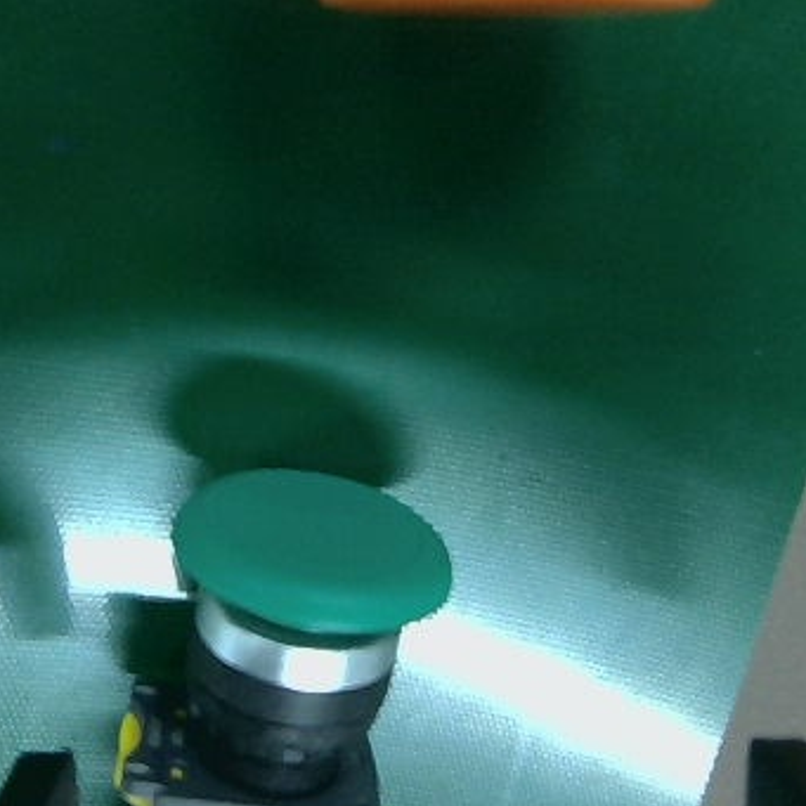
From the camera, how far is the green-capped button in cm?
13.8 cm
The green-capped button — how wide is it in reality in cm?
3.6 cm
